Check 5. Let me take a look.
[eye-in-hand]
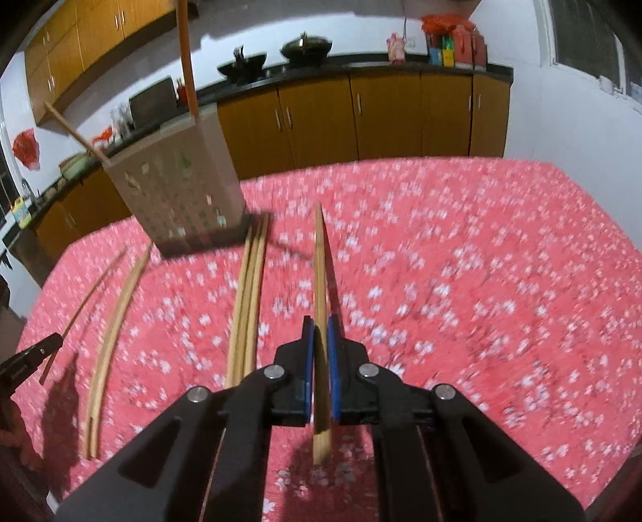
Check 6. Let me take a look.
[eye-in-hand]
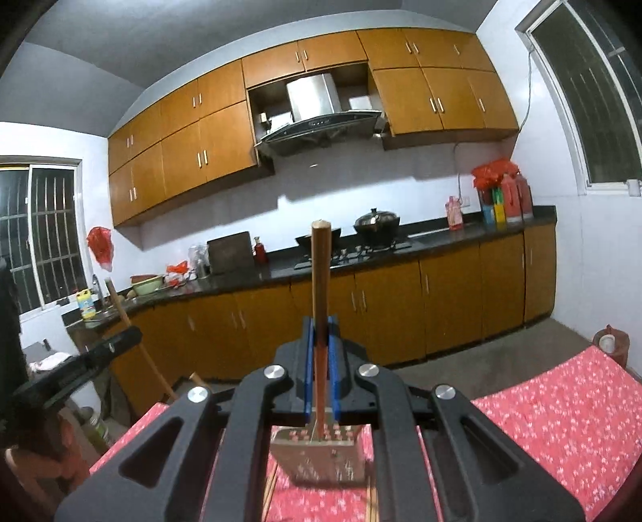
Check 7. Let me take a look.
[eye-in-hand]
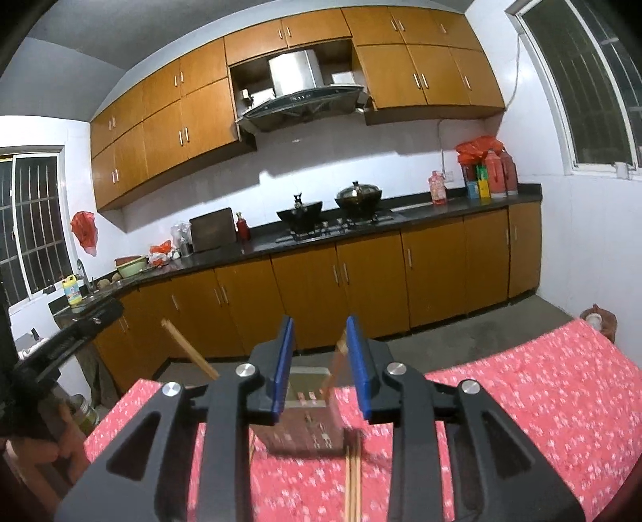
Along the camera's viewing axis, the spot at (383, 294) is 144 cm out.
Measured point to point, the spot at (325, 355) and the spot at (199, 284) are 95 cm apart.
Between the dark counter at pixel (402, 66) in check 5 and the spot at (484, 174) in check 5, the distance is 114 cm.
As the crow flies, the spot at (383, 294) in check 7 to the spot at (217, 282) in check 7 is 102 cm.
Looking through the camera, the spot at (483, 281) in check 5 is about 18 cm away.
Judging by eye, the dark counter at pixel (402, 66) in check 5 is 98 cm from the camera.
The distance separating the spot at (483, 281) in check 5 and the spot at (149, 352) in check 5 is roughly 30 cm.
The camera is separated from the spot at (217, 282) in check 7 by 146 cm.
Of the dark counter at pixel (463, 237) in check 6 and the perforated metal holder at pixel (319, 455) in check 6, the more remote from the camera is the dark counter.
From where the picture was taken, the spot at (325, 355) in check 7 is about 155 cm away.
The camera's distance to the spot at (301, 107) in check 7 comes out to 139 cm.
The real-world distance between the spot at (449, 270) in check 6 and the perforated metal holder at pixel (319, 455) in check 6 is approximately 132 cm.
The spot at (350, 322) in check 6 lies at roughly 143 cm from the camera.
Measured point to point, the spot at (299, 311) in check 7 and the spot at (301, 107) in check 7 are 131 cm apart.
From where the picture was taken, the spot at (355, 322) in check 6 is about 142 cm away.
